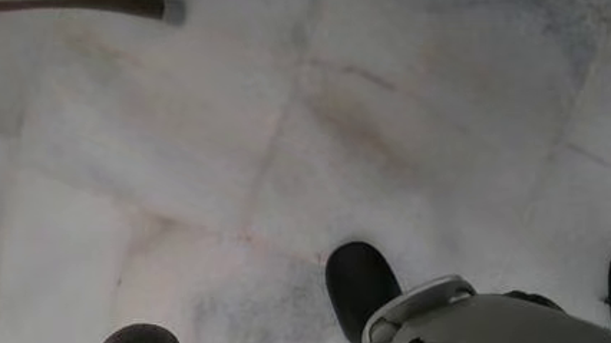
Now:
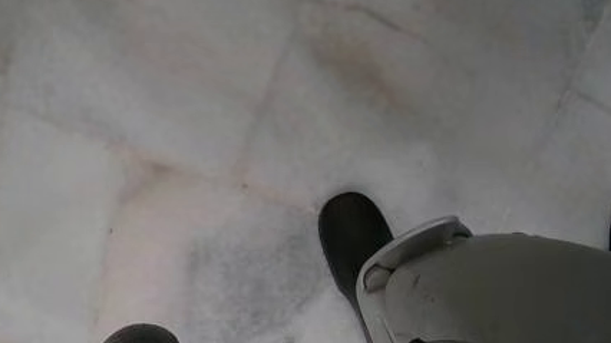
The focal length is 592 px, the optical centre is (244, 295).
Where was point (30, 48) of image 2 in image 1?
[43, 110]
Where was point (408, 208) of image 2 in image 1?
[409, 257]
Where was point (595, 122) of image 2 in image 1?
[588, 172]
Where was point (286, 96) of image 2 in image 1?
[287, 153]
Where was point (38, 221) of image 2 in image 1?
[48, 275]
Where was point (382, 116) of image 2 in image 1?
[381, 170]
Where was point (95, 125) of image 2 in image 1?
[104, 182]
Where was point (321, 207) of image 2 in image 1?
[325, 257]
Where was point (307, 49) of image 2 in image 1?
[307, 108]
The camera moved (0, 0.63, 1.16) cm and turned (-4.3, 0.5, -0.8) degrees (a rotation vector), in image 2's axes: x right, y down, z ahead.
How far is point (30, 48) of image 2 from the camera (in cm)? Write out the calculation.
Match in image 1: (43, 110)
Lens distortion: small
With the camera's turn undone = (43, 110) rotated by (4.3, -0.5, 0.8) degrees = (35, 56)
Disparity in y = 56 - 48 = 8 px, too small to triangulate
Depth ≈ 63.3 cm
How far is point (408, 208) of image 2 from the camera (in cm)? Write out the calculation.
Match in image 1: (409, 257)
Lens distortion: small
With the camera's turn undone = (409, 257) rotated by (4.3, -0.5, 0.8) degrees = (405, 215)
Disparity in y = 215 - 208 = 7 px, too small to triangulate
Depth ≈ 61.6 cm
